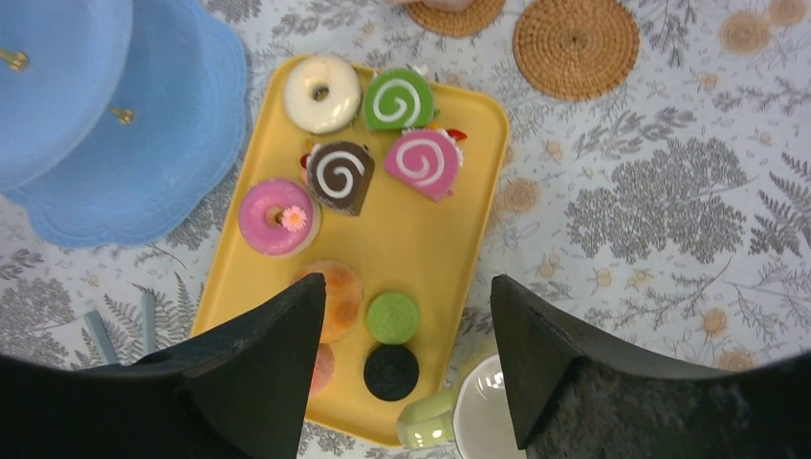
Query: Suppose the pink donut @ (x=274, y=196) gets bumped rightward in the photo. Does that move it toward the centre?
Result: yes
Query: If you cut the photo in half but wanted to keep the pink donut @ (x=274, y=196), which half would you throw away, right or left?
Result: right
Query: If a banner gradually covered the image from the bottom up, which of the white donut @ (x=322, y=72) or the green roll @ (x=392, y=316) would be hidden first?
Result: the green roll
